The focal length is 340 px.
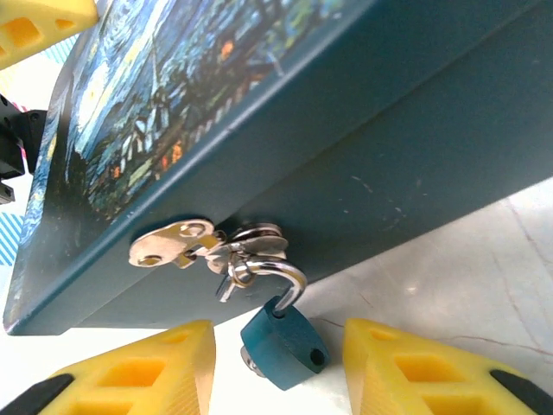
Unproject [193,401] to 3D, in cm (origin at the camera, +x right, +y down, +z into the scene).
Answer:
(-1.7, 4.2, 7.3)

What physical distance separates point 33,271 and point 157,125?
68mm

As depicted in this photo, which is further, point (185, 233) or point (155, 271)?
point (155, 271)

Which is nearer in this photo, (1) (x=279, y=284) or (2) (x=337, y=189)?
(2) (x=337, y=189)

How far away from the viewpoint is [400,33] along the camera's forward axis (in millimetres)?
38

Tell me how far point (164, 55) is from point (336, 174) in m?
0.04

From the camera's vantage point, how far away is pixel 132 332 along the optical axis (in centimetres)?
20.2

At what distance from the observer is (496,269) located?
84 mm

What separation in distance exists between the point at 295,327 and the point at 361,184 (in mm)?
55

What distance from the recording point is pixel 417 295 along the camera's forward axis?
0.10m

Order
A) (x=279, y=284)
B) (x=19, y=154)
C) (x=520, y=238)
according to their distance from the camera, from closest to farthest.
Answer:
1. (x=520, y=238)
2. (x=279, y=284)
3. (x=19, y=154)

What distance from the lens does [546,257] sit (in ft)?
0.26

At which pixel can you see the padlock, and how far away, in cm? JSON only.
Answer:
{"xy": [281, 350], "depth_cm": 9.8}

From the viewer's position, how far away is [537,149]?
0.07 metres

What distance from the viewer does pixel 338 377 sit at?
10.5 centimetres

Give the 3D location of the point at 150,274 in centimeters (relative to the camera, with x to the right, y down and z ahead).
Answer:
(-3.2, 1.8, 9.0)

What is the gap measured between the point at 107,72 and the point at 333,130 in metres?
0.08

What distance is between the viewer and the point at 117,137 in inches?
3.10
